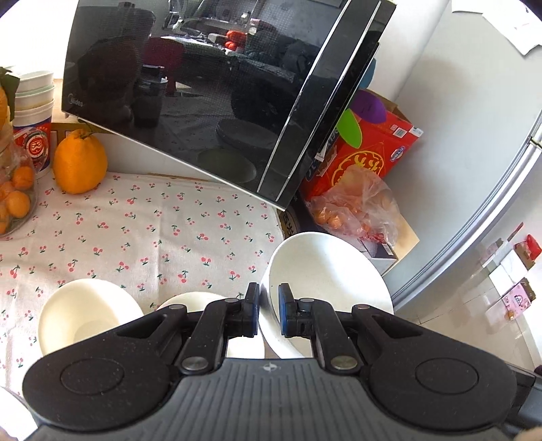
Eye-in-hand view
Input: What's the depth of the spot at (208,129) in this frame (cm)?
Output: 22.8
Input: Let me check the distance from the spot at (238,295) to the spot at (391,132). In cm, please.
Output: 53.7
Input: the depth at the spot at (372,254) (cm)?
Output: 63.9
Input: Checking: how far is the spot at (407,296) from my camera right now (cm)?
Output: 65.1
